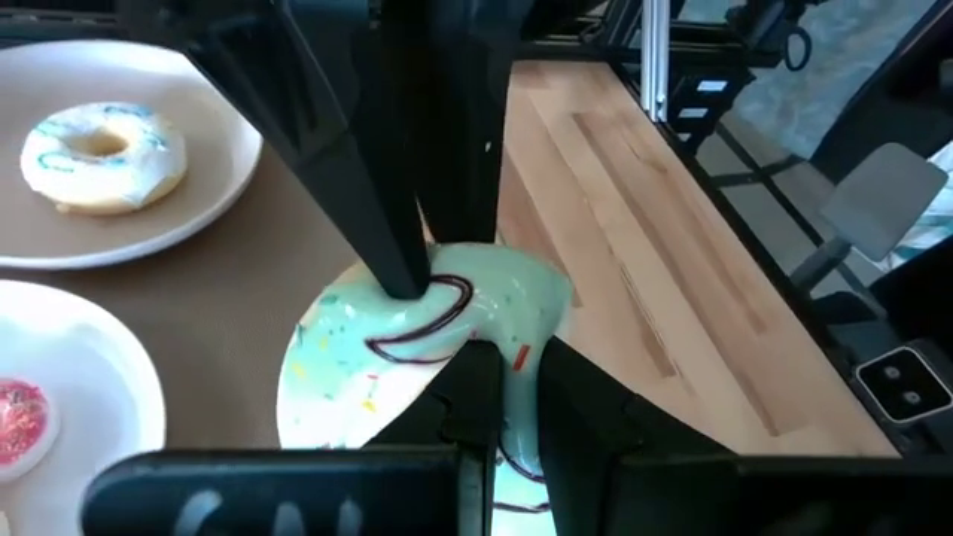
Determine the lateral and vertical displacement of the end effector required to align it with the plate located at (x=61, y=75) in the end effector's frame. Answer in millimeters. left: 314 millimetres; up: 72 millimetres
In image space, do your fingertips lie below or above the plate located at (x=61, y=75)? below
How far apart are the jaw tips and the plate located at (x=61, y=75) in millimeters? ~425 millimetres
